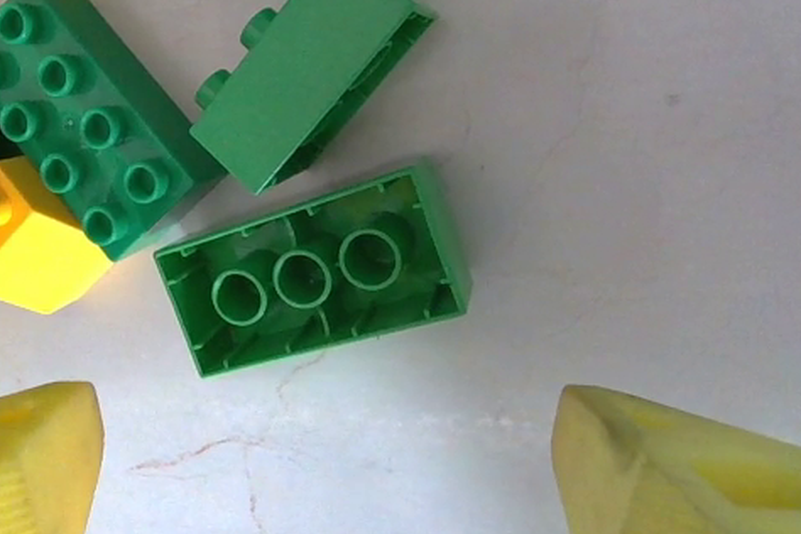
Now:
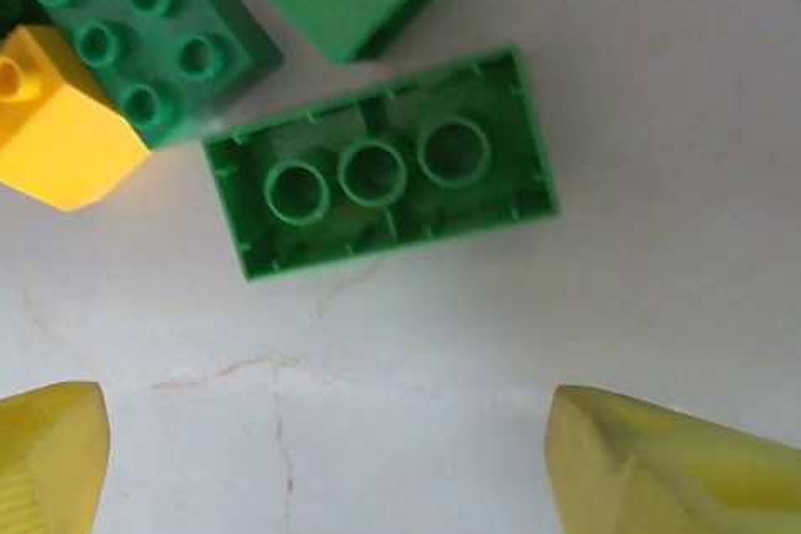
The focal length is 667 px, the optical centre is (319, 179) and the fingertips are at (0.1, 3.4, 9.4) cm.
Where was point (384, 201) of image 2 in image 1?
[315, 303]
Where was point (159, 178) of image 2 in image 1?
[123, 284]
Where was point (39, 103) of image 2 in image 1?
[11, 229]
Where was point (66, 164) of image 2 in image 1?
[40, 277]
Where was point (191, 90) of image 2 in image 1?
[141, 210]
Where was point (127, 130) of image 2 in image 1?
[91, 246]
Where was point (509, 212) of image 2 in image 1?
[423, 312]
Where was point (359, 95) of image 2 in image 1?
[285, 210]
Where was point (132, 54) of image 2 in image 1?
[89, 181]
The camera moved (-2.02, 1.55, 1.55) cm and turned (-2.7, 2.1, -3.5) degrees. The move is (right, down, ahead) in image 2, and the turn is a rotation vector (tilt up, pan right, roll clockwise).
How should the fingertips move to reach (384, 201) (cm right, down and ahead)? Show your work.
In image 1: (315, 303)
Lens distortion: small
With the camera's turn undone = (315, 303) rotated by (2.7, -2.1, 3.5) degrees = (284, 270)
Parallax in x = 284 - 384 = -100 px
Pixels from centre = 284 - 319 = -35 px
Depth = (focal length * move right - pixels from centre * move ahead) / parallax = (667 * (-2.02) - (-35) * 1.55) / (-100) = (-1347.34 - (-54.25)) / (-100) = -1293.09 / (-100) = 12.9 cm
Right of the camera = (x - centre x) * depth / focal length = (384 - 319) * 12.9 / 667 = 1.3 cm
Down from the camera = (y - centre y) * depth / focal length = (201 - 179) * 12.9 / 667 = 0.4 cm
From the fingertips = (right, down, depth) - fingertips = (1.3, 0.4, 12.9) - (0.1, 3.4, 9.4) = (1.2, -3.0, 3.5) cm
Is that point where the fingertips would close? no
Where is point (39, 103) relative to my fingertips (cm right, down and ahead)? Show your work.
In image 1: (11, 229)
Lens distortion: small
With the camera's turn undone = (11, 229) rotated by (2.7, -2.1, 3.5) degrees = (-20, 178)
Parallax in y = 178 - 103 = 75 px
Pixels from centre = 178 - 179 = -1 px
Depth = (focal length * move down - pixels from centre * move ahead) / parallax = (667 * 1.55 - (-1) * 1.55) / 75 = (1033.85 - (-1.55)) / 75 = 1035.4 / 75 = 13.8 cm
Right of the camera = (x - centre x) * depth / focal length = (39 - 319) * 13.8 / 667 = -5.8 cm
Down from the camera = (y - centre y) * depth / focal length = (103 - 179) * 13.8 / 667 = -1.6 cm
From the fingertips = (right, down, depth) - fingertips = (-5.8, -1.6, 13.8) - (0.1, 3.4, 9.4) = (-5.9, -5.0, 4.4) cm
Is that point where the fingertips would close? no
